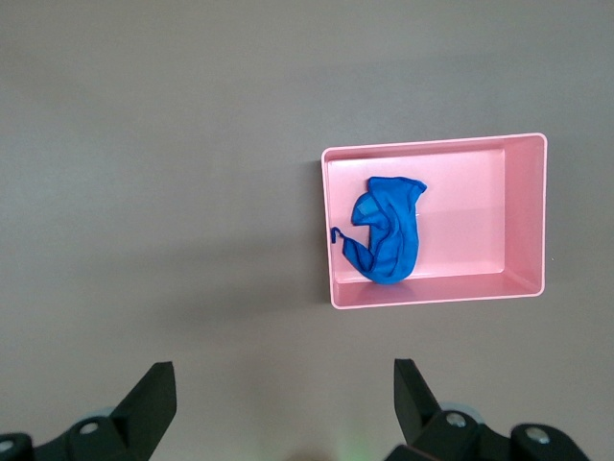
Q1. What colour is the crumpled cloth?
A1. Blue

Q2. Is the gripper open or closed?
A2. The gripper is open.

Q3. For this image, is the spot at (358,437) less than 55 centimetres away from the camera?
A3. No

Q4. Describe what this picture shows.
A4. A rectangular container with a crumpled piece of cloth inside sits on a plain grey surface, with two dark gripper fingers at the bottom of the view.

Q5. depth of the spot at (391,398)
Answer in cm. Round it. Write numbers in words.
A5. Sixty-nine centimetres

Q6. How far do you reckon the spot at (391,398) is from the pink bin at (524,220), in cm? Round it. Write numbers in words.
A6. Thirty-nine centimetres

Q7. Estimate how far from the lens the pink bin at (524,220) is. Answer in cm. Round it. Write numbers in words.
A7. Fifty-eight centimetres

